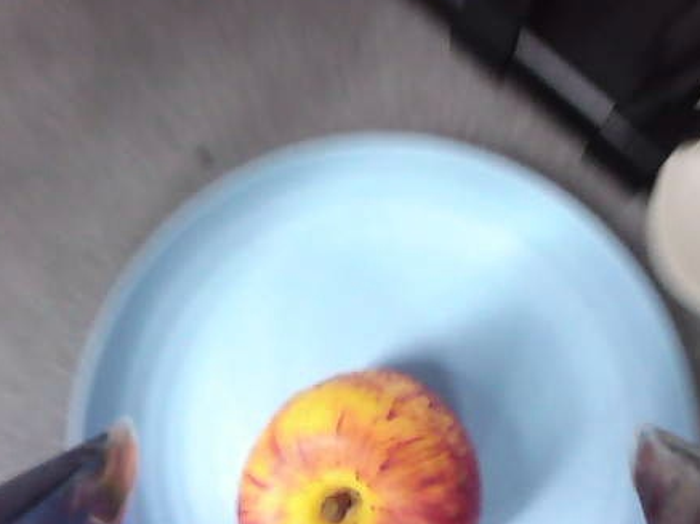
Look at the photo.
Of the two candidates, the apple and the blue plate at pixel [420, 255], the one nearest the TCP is the apple.
